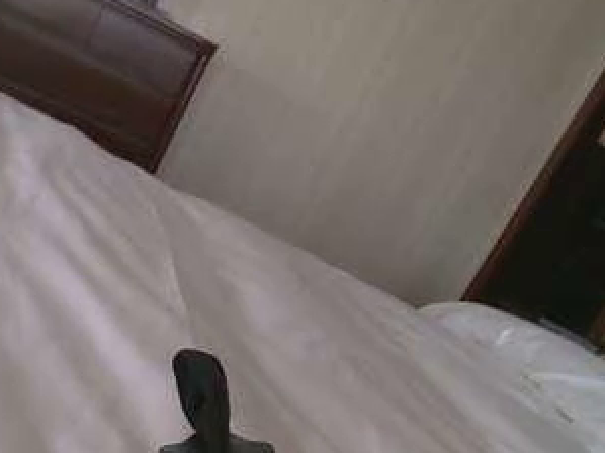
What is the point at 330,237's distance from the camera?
3.574 meters

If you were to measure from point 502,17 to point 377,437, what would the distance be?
3066 mm

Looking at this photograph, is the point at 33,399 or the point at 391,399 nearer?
the point at 33,399

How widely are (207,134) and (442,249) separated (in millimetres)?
1179

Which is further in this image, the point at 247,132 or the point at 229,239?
the point at 247,132

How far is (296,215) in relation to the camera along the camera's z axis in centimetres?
351.4

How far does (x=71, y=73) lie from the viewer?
267.6cm

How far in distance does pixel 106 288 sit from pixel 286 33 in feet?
9.078

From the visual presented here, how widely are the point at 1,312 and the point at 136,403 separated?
12.5cm

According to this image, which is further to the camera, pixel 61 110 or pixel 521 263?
pixel 521 263

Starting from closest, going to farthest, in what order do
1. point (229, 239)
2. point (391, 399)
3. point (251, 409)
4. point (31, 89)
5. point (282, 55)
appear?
point (251, 409)
point (391, 399)
point (229, 239)
point (31, 89)
point (282, 55)

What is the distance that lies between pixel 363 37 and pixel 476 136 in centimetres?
66.4

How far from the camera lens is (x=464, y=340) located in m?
1.498

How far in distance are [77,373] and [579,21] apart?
3438 millimetres

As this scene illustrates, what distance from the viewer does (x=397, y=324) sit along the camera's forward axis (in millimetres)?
1249

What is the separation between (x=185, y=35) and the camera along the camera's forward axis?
9.006 ft

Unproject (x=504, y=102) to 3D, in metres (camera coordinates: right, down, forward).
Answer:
(0.836, -0.520, 3.589)

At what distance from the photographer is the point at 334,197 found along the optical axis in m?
3.532

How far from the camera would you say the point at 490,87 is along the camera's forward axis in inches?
140.10

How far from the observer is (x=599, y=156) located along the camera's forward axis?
358.2cm

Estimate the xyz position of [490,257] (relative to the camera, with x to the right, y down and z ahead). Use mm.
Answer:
(814, 145, 3702)

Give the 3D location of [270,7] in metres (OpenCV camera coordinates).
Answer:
(-0.138, -0.874, 3.260)

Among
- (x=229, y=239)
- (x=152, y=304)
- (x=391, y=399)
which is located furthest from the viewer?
(x=229, y=239)
